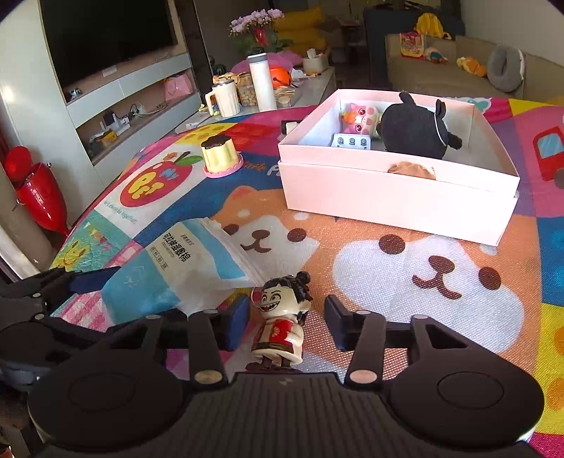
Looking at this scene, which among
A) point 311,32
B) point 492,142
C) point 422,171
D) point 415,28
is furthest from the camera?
point 311,32

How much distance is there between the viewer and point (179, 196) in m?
0.313

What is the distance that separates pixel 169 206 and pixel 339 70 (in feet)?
12.111

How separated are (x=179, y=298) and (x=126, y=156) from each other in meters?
2.215

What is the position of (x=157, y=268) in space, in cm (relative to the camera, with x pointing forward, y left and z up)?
(15.7, 8.4, -2.0)

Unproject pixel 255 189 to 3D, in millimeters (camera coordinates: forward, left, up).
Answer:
(290, 34, 53)

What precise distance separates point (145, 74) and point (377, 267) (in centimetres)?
265.0

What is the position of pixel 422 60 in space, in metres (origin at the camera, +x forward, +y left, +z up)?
(1.414, -1.007, 1.300)

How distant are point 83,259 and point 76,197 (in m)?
1.716

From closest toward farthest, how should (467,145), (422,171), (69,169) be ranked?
(422,171), (467,145), (69,169)

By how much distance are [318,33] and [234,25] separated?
1.244 m

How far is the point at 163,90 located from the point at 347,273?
3068 millimetres

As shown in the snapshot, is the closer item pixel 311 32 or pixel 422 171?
pixel 422 171

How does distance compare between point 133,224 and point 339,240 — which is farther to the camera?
point 133,224

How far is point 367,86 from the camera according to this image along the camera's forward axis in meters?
2.358

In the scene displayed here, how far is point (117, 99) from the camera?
165.0 centimetres

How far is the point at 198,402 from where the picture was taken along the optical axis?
0.154ft

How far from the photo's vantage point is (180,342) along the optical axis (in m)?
0.080

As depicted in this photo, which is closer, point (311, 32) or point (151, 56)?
point (151, 56)

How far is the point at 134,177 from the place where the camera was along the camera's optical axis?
15.60 inches

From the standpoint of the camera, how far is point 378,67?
2.021 metres

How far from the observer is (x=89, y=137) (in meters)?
1.596

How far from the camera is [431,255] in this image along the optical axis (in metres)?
0.184
